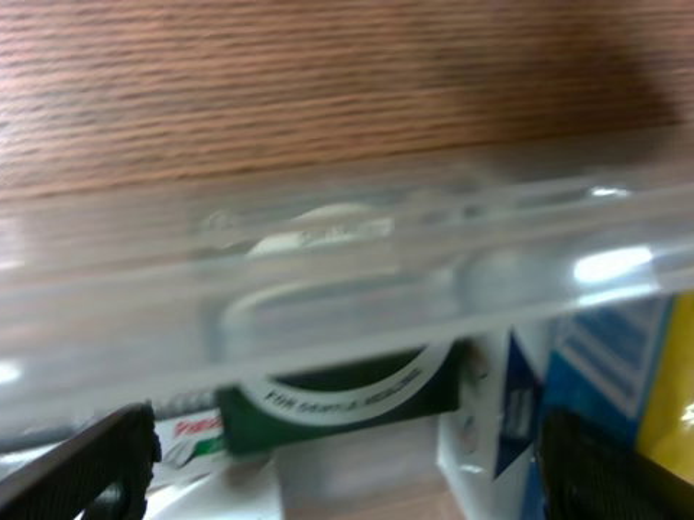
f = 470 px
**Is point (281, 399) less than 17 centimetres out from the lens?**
yes

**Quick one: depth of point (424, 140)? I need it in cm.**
It's about 12.8 centimetres away.

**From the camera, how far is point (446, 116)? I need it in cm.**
Somewhere near 12.7 centimetres.

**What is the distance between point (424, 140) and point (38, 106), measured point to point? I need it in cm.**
Close to 9.4 centimetres.

